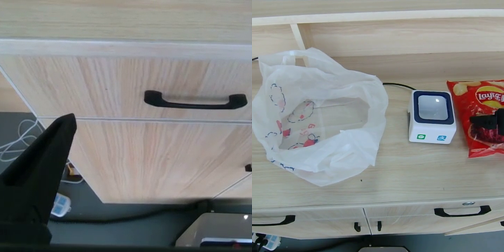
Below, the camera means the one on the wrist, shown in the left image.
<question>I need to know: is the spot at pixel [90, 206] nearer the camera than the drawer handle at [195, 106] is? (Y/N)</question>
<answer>N.</answer>
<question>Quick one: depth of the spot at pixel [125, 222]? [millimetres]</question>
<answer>984</answer>
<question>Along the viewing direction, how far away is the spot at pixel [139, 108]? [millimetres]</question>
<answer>322</answer>
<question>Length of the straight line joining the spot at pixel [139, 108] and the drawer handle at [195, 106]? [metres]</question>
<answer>0.079</answer>
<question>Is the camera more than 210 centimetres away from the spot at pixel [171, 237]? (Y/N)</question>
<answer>N.</answer>
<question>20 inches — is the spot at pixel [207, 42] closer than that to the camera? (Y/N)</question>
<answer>Y.</answer>
